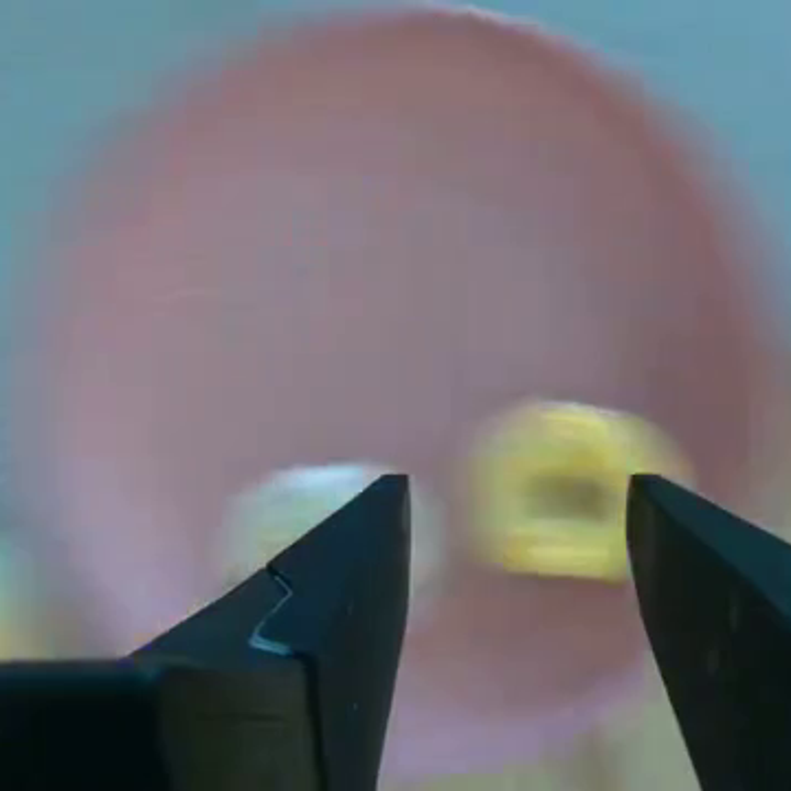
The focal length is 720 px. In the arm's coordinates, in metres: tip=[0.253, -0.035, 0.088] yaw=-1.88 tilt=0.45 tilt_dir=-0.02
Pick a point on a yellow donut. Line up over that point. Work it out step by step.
Yellow donut: pixel (556, 488)
Where the gripper would land: (547, 487)
Gap right in the image ~ 0.002 m
Gap up in the image ~ 0.000 m
Image right, in the arm's axes = (cos(yaw), sin(yaw)) = (cos(-1.88), sin(-1.88)) = (-0.304, -0.953)
Image up, in the arm's axes = (-sin(yaw), cos(yaw)) = (0.953, -0.304)
Move = gap right * image right + gap up * image up = 0.002 * (-0.304, -0.953) + 0.000 * (0.953, -0.304) = (-0.001, -0.002) m
New position = tip + move = (0.253, -0.035) + (-0.001, -0.002) = (0.252, -0.037) m
Distance to move = sqrt((-0.001)**2 + (-0.002)**2) = 0.002 m
Lined up already (within 0.02 m)? 0.002 < 0.02, so yes
